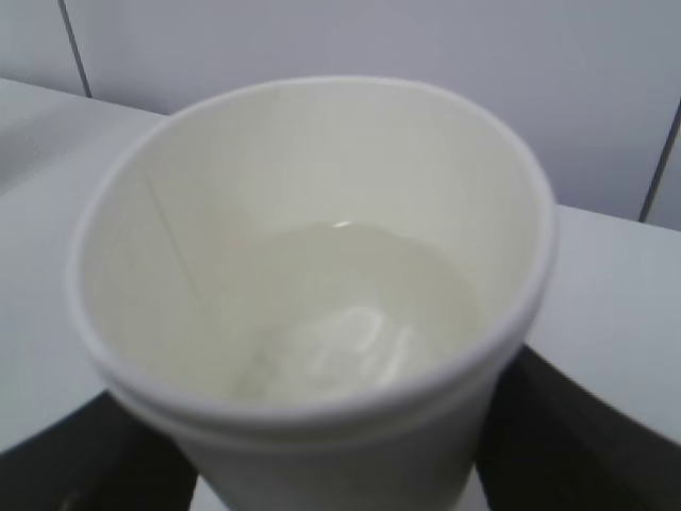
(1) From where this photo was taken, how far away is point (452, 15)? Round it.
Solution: ~27cm.
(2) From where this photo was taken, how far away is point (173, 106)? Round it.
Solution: ~39cm.
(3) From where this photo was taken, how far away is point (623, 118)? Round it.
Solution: ~25cm.
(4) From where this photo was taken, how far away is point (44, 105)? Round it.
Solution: ~40cm.
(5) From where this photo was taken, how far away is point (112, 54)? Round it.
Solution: ~39cm.
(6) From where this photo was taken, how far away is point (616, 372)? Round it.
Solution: ~18cm.
